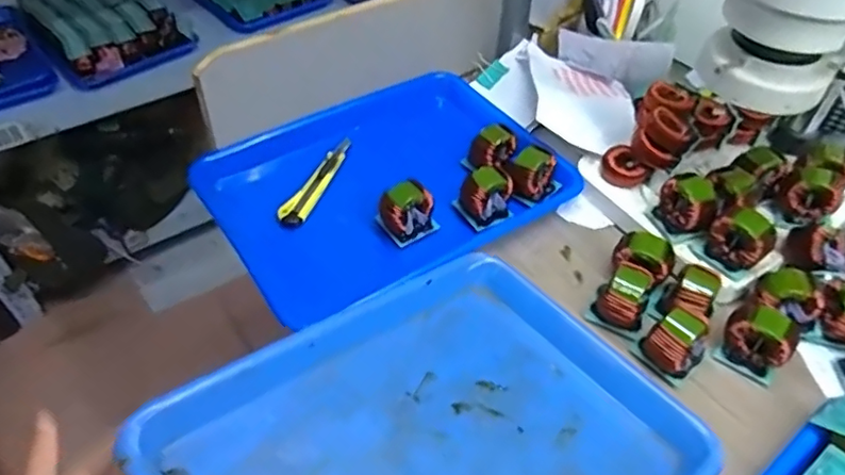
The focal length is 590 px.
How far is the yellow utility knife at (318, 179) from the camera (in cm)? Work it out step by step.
Edge pixels: (351, 141), (279, 222)
Actual size across the line of sight ≈ 11.0 cm
Apparent size = √((351 - 279)² + (222 - 141)²) = 108 px
Distance from the camera = focal length × actual size / apparent size = 590 × 11.0 / 108 = 60.1 cm
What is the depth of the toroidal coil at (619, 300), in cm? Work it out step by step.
Edge pixels: (633, 264), (611, 326)
Actual size across the line of sight ≈ 5.5 cm
Apparent size = √((633 - 611)² + (326 - 264)²) = 66 px
Distance from the camera = focal length × actual size / apparent size = 590 × 5.5 / 66 = 49.2 cm
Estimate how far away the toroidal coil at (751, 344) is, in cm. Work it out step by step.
Edge pixels: (726, 320), (792, 356)
Actual size across the line of sight ≈ 5.9 cm
Apparent size = √((792 - 726)² + (356 - 320)²) = 75 px
Distance from the camera = focal length × actual size / apparent size = 590 × 5.9 / 75 = 46.4 cm
